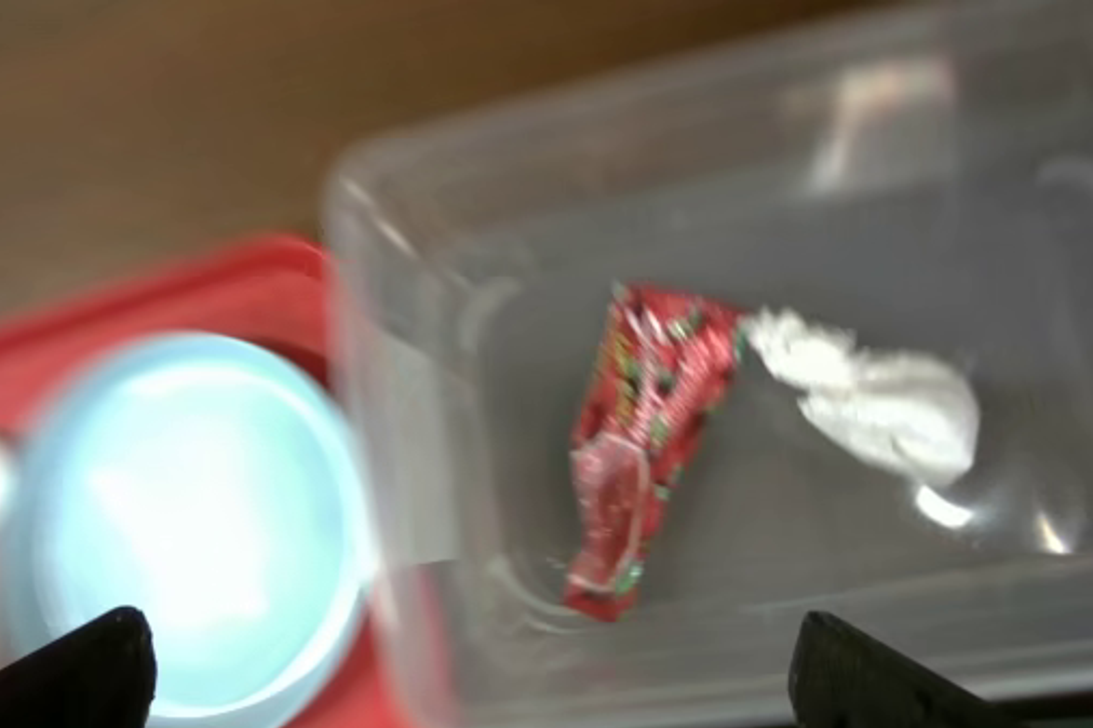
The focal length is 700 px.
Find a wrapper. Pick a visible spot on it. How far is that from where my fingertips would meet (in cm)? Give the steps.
Where the fingertips would meet: at (469, 643), depth ≈ 9.5 cm
Wrapper: at (672, 346), depth ≈ 26.8 cm
Ahead = object depth - fingertip depth = 26.8 - 9.5 = 17.3 cm
Right of the fingertips ≈ 7.7 cm
Down from the fingertips ≈ -5.0 cm
Total distance = sqrt(ahead^2 + right^2 + down^2) = sqrt(17.3^2 + 7.7^2 + (-5.0)^2) = 19.6 cm
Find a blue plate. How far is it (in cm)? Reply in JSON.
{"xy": [186, 517], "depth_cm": 30.5}
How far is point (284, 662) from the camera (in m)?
0.283
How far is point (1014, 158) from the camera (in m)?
0.270
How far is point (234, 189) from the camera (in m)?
0.332
